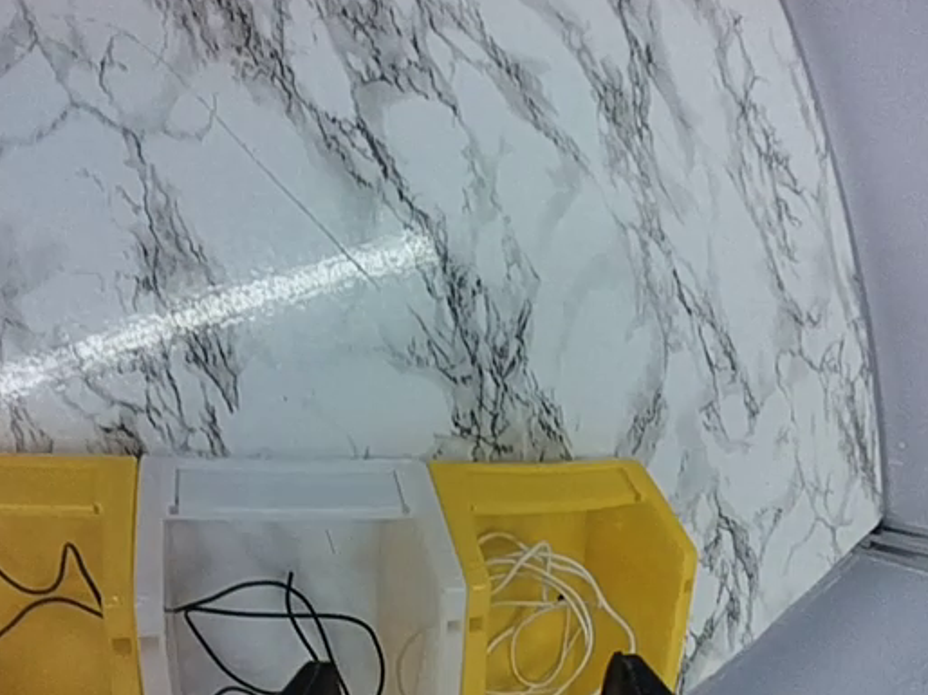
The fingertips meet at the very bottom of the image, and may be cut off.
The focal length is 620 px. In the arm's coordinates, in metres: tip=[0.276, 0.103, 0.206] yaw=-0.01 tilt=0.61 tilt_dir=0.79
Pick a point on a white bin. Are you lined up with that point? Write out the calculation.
White bin: pixel (286, 484)
Where the gripper would land if lowered straight down: (298, 501)
Offset right in the picture ≈ -0.004 m
Offset up in the picture ≈ 0.006 m
Picture right, in the arm's axes = (cos(yaw), sin(yaw)) = (cos(-0.01), sin(-0.01)) = (1.000, -0.010)
Picture up, in the arm's axes = (-sin(yaw), cos(yaw)) = (0.010, 1.000)
Move = offset right · picture right + offset up · picture up = -0.004 · (1.000, -0.010) + 0.006 · (0.010, 1.000) = (-0.004, 0.006) m
Target = tip + move = (0.276, 0.103) + (-0.004, 0.006) = (0.272, 0.109) m
Distance to move = √((-0.004)² + 0.006²) = 0.007 m
Lined up (within 0.02 m)? 0.007 < 0.02, so yes
